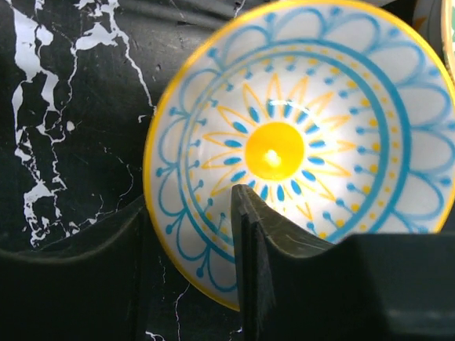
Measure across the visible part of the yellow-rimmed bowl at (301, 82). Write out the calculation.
Physical size ≈ 12.0 cm
Edge pixels: (145, 198), (450, 79)
Size in pixels = √((450 - 145)² + (198 - 79)²) = 327 px
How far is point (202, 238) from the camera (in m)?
0.13
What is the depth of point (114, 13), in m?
0.14
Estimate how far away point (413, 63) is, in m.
0.11
